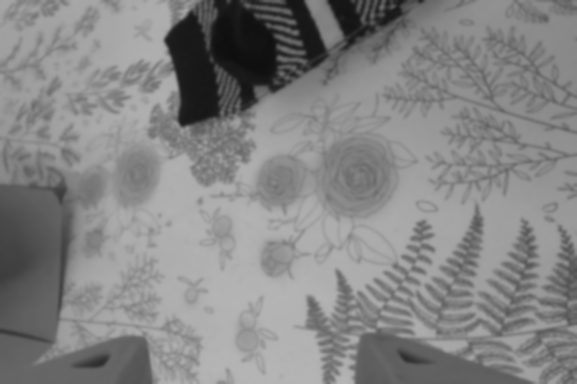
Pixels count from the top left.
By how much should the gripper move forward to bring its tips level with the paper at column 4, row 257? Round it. Roughly 8 in
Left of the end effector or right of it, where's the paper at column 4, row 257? Left
